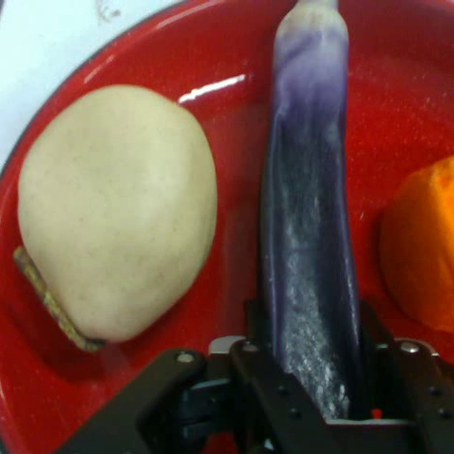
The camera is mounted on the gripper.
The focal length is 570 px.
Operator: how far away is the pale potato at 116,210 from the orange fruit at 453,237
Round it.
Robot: 0.10 m.
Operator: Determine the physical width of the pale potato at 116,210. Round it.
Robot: 0.08 m.
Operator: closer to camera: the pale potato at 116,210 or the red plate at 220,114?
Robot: The pale potato.
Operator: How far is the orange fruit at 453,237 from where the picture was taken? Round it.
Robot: 0.17 m.
